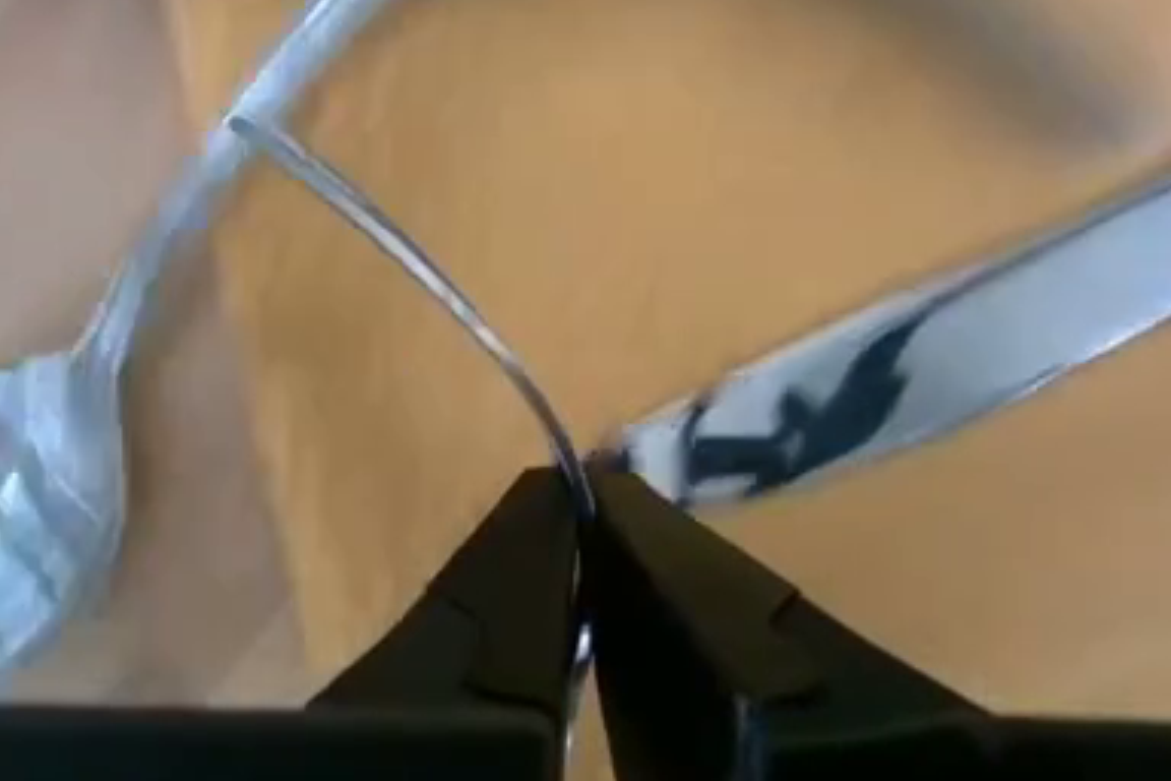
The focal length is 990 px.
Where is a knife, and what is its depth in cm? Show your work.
Pixel: (934, 355)
Edge pixels: (1011, 251), (1065, 371)
Size in pixels = √((1065 - 1011)² + (371 - 251)²) = 132 px
Real size ≈ 1.9 cm
Depth = focal length × real size / size in pixels = 990 × 1.9 / 132 = 14.2 cm
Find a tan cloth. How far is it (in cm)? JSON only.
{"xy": [672, 144], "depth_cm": 14.6}
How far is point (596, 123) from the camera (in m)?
0.15
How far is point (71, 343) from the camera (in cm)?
14.4
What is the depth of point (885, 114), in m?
0.15
